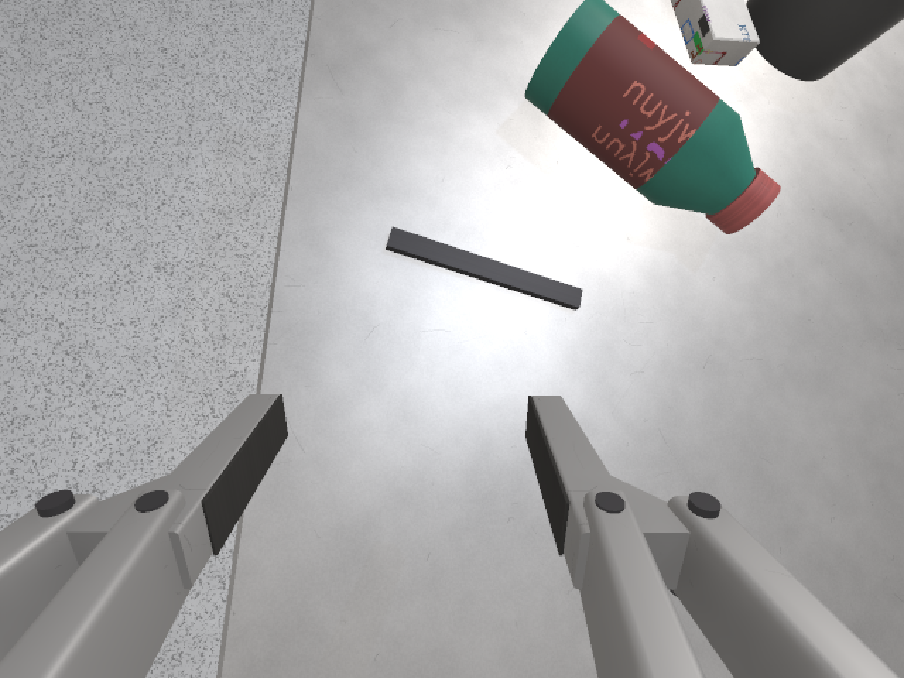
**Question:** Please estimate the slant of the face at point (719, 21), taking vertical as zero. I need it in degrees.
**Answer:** roughly 90°

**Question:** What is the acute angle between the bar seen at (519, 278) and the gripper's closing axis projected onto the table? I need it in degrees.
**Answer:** roughly 13°

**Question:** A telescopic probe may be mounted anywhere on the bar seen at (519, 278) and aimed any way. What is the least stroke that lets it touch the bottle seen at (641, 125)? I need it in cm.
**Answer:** roughly 6.0 cm

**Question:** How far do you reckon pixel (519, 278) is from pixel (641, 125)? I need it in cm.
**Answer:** roughly 8.7 cm

